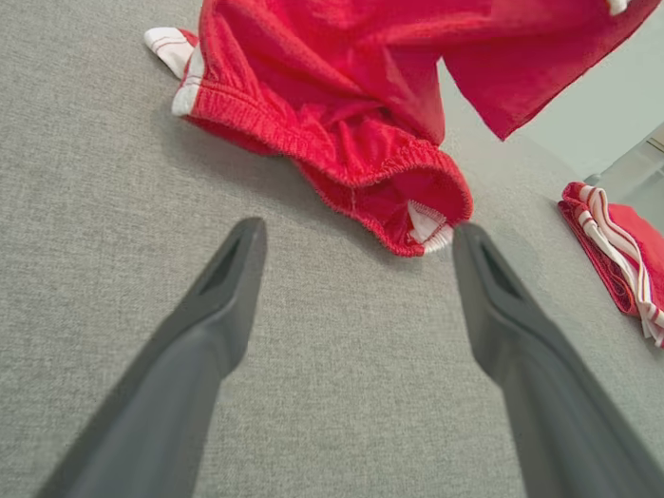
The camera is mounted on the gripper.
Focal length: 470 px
How far away from the viewer does the spot at (257, 246) sit? about 9.8 centimetres
Tell me the distance from the viewpoint to the spot at (461, 454). about 23.9 centimetres
How far back from the spot at (23, 447) is the spot at (126, 240) along the optical axis? about 4.8 centimetres
How much farther from the camera is the spot at (350, 31) than the spot at (487, 257)? about 14.3 centimetres
Say the depth of the spot at (87, 403). about 16.0 centimetres
